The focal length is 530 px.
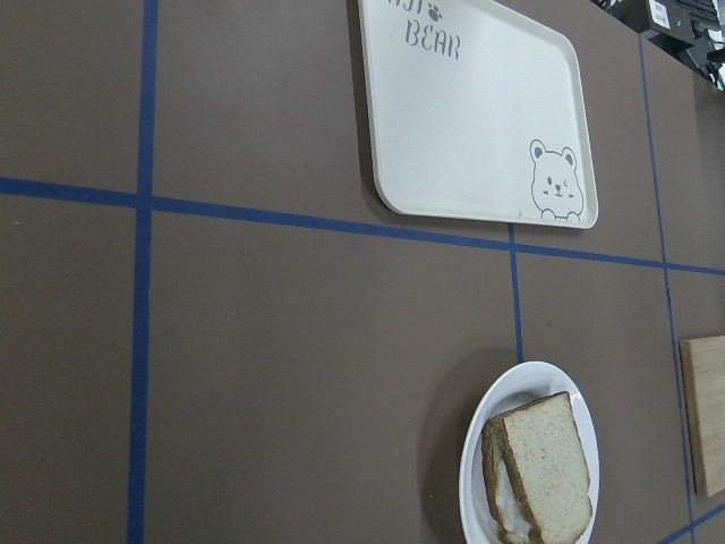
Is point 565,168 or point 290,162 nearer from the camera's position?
point 290,162

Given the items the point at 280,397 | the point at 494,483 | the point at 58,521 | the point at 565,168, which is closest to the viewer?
the point at 58,521

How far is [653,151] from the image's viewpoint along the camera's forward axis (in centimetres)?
86.2

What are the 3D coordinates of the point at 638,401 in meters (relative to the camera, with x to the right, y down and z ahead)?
(0.386, 0.178, 0.738)

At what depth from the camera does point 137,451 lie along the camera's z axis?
0.336 meters

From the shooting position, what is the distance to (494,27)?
624mm

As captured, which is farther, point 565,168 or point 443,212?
point 565,168

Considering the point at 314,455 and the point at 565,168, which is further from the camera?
the point at 565,168

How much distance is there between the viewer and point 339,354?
439 millimetres

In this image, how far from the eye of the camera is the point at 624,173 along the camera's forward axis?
2.594 feet

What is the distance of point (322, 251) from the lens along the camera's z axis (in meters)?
0.440

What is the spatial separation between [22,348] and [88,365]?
0.123 ft

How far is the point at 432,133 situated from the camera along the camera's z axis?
21.11 inches

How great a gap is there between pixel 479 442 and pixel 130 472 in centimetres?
32.2

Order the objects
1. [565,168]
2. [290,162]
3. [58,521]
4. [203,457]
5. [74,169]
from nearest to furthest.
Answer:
[58,521] < [74,169] < [203,457] < [290,162] < [565,168]

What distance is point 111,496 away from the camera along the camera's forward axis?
324 mm

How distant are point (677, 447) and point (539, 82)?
1.902 feet

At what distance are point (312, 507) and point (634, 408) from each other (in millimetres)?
526

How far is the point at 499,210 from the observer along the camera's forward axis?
1.930 ft

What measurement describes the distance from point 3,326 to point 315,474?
0.238 meters

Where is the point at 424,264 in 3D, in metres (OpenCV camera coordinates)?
(0.059, -0.010, 0.511)

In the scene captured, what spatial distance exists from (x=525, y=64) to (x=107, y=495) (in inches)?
24.81

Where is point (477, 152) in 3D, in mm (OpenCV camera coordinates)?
(125, -134, 576)
